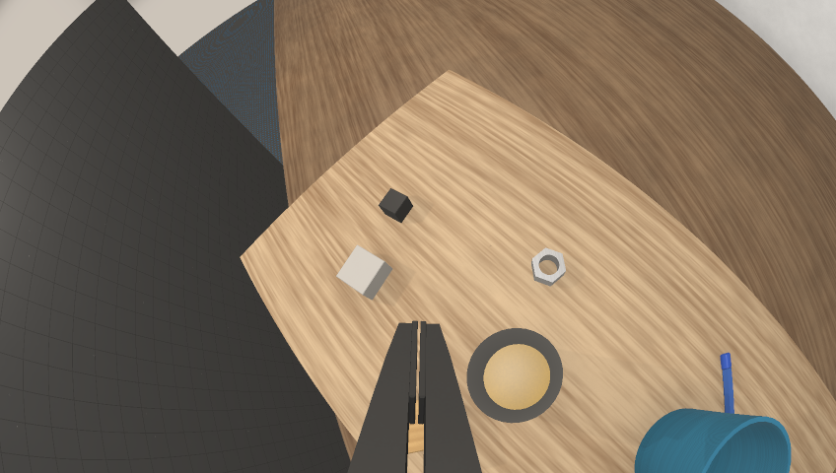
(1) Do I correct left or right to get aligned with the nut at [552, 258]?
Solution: Right, as far as I can tell.
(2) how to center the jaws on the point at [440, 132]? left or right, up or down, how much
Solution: Jog 0.7 in to the right and 0.2 in up.
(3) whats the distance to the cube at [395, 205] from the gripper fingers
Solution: Around 8.1 in, I'd say.
